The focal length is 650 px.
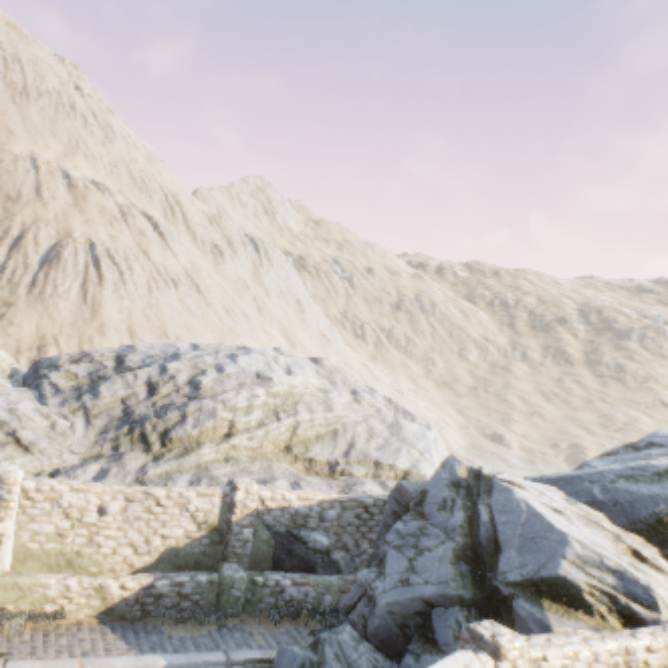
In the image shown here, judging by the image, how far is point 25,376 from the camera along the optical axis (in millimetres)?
27145

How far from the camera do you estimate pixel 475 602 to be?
42.3ft

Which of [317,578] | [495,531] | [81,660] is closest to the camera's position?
[81,660]

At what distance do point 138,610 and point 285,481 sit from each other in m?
6.65

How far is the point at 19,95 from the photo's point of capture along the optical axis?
75277 millimetres

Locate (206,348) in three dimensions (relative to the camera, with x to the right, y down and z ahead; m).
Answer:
(-6.09, 0.74, 29.77)

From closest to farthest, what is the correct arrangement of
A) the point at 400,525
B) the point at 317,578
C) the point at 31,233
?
1. the point at 400,525
2. the point at 317,578
3. the point at 31,233

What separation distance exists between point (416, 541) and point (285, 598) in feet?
14.7

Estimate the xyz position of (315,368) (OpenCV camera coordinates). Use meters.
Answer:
(-1.01, 1.69, 30.27)

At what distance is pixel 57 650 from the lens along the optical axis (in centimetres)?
1268

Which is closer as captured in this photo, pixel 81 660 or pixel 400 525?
pixel 81 660

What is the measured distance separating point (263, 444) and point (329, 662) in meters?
11.3

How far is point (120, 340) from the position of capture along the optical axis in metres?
48.9

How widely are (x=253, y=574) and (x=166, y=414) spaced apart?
7957 millimetres

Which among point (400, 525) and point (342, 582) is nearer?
point (400, 525)

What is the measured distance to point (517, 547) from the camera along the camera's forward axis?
43.9 ft

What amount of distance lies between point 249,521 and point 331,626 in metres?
3.68

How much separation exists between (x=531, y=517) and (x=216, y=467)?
10.6 meters

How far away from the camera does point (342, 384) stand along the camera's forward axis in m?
29.4

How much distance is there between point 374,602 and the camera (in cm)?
1346

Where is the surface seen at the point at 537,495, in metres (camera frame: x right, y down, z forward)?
(4.49, 3.70, 15.15)

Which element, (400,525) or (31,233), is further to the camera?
(31,233)

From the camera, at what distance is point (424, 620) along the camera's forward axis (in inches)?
507
